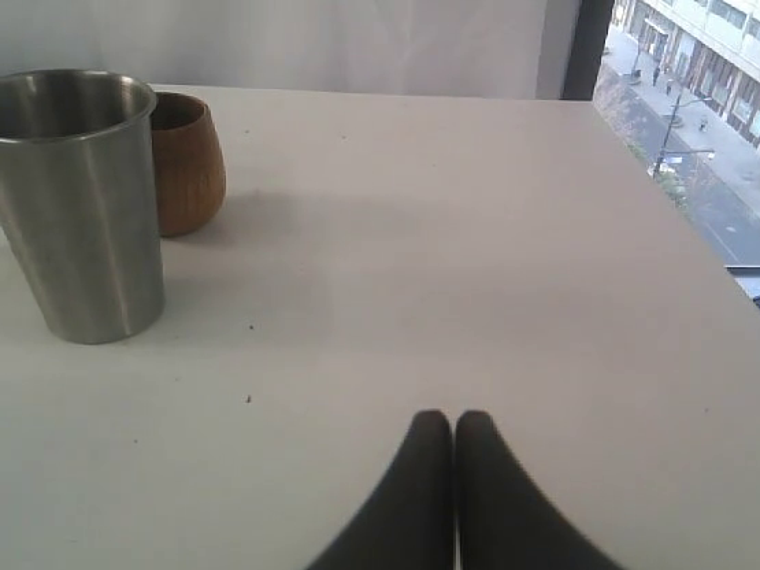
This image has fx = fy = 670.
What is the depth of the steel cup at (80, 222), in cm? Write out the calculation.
Real span ≈ 14.9 cm
Opposite edges: (74, 70), (85, 343)
Apparent span = sqrt((85 - 74)^2 + (343 - 70)^2) = 273 px
Depth = focal length * real span / apparent span = 670 * 14.9 / 273 = 36.6 cm
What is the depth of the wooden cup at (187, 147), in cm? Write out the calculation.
Real span ≈ 9.4 cm
Opposite edges: (183, 95), (194, 231)
Apparent span = sqrt((194 - 183)^2 + (231 - 95)^2) = 136 px
Depth = focal length * real span / apparent span = 670 * 9.4 / 136 = 46.3 cm
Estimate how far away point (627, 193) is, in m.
0.632
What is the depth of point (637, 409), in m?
0.391
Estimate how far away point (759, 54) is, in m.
1.757
